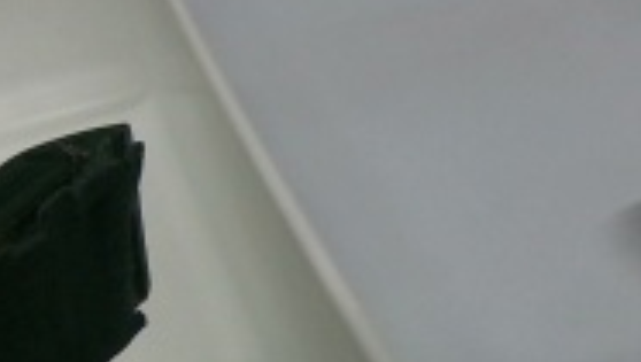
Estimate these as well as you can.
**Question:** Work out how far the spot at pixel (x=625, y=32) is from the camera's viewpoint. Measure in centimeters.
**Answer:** 32.7

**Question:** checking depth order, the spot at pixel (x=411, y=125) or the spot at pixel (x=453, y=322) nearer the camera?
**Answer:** spot at pixel (x=453, y=322)

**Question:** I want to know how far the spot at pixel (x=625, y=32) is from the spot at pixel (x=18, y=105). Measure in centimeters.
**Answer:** 25.9

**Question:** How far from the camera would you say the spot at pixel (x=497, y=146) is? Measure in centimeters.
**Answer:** 28.2

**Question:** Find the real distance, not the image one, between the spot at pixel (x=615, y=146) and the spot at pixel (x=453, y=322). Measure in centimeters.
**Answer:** 10.4

